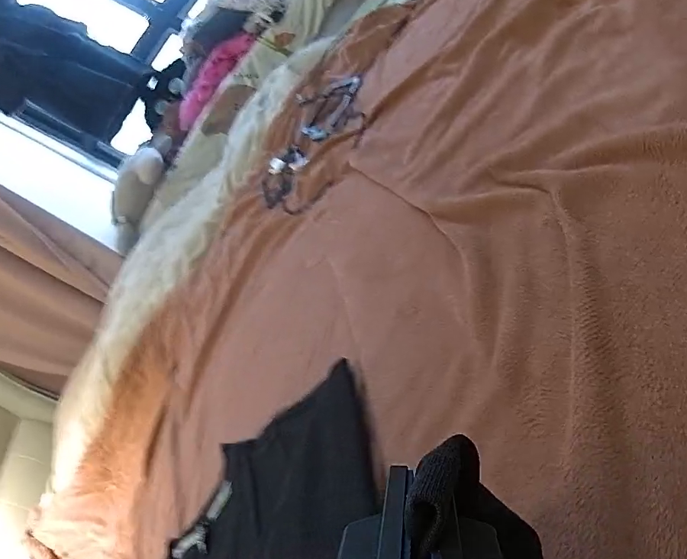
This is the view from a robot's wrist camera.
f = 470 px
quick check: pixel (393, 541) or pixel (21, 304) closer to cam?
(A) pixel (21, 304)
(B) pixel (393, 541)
B
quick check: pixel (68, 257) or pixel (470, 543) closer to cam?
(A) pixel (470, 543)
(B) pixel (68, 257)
A
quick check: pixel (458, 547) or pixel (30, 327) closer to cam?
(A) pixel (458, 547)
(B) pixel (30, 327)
A
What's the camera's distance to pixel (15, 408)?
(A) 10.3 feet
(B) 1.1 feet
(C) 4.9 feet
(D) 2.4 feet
C
